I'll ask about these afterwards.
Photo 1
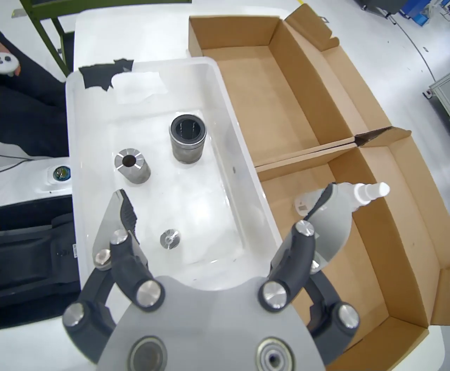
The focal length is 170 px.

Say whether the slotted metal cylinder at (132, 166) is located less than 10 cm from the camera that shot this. nope
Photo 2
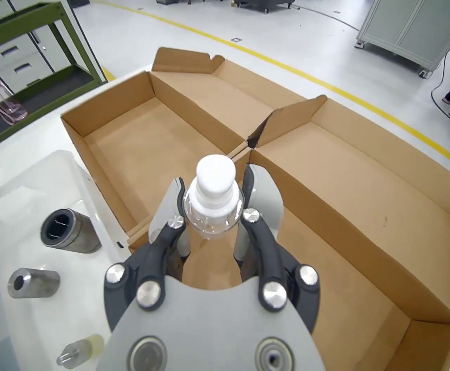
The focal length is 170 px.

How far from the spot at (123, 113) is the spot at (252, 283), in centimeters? about 47.0 cm
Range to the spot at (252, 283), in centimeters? about 6.1 cm
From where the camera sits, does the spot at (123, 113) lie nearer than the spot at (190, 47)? yep
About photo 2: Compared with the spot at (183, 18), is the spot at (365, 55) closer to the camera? yep
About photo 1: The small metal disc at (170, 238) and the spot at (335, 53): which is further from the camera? the spot at (335, 53)
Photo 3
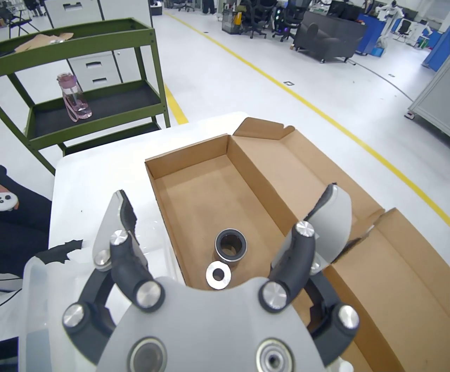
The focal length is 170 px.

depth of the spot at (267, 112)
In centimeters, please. about 169.6 cm
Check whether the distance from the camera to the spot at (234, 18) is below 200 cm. nope
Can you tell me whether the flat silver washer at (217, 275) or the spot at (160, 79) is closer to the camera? the flat silver washer at (217, 275)
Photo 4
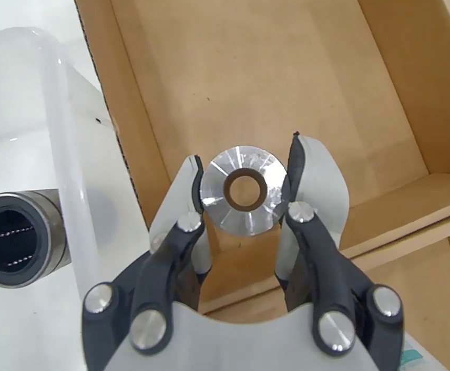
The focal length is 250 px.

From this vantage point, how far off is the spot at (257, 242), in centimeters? about 19.8 cm
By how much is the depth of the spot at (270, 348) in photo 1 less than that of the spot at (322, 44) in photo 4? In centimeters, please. 14.4 cm
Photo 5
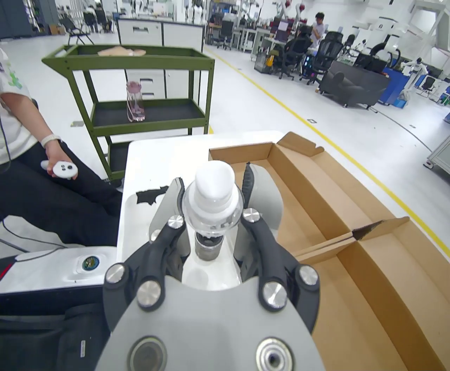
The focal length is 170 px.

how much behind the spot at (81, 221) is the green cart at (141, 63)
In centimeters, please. about 14.3 cm
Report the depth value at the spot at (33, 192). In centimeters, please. about 49.9 cm
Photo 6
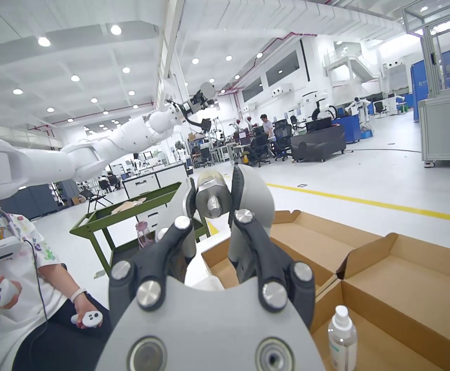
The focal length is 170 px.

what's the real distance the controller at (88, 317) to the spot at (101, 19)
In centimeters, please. about 359.7 cm
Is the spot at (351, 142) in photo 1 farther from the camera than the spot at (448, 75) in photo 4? yep
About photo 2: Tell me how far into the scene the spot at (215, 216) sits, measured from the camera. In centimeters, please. about 9.4 cm
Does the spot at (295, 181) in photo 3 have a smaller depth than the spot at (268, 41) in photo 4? nope
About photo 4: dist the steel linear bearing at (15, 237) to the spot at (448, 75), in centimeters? about 28.2 cm
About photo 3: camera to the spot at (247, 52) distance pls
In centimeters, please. about 281.1 cm
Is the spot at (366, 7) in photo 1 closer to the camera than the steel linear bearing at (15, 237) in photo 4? nope
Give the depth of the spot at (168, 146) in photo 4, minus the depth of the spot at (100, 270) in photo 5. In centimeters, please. -29.3 cm
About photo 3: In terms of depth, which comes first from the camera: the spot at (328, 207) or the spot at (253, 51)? the spot at (328, 207)
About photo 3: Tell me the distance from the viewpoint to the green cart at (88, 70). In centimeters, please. about 146.8 cm
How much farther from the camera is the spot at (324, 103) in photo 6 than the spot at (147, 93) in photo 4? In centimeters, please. 317.3 cm
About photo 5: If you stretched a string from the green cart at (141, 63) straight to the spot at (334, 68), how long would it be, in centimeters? about 363.3 cm
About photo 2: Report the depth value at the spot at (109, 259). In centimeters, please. about 16.0 cm
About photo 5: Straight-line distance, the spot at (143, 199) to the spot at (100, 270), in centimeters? about 36.8 cm
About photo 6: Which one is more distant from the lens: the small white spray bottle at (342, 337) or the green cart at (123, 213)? the green cart
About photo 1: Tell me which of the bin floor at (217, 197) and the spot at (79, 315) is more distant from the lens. the bin floor at (217, 197)
